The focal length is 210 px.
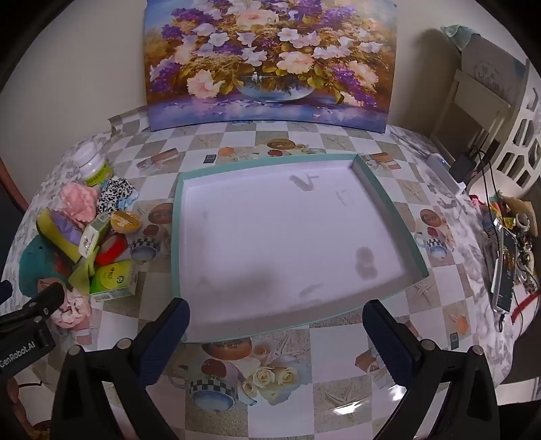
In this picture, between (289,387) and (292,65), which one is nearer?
(289,387)

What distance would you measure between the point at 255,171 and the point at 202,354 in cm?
26.2

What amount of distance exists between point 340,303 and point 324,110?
0.411 m

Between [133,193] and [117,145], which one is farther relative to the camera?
[117,145]

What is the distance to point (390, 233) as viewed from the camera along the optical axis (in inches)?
10.51

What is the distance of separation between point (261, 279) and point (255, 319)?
4.7 centimetres

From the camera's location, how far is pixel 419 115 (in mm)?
451

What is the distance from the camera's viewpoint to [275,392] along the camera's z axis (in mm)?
168

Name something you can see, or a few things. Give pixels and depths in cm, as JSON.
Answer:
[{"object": "table", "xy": [338, 366], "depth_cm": 18.3}, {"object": "shallow teal-rimmed tray", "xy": [176, 237], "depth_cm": 22.9}]

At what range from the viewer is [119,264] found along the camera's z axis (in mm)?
207

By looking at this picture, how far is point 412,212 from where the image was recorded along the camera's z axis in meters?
0.298

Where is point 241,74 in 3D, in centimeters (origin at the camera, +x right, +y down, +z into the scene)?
(-6.9, -35.3, 34.2)

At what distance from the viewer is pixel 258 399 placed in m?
0.163

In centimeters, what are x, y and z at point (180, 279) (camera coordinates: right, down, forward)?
(-10.6, 4.6, 21.7)

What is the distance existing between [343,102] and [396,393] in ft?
1.780

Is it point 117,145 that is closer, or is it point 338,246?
point 338,246

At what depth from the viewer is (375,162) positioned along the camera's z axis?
357 millimetres

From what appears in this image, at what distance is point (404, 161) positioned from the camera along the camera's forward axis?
0.371 metres
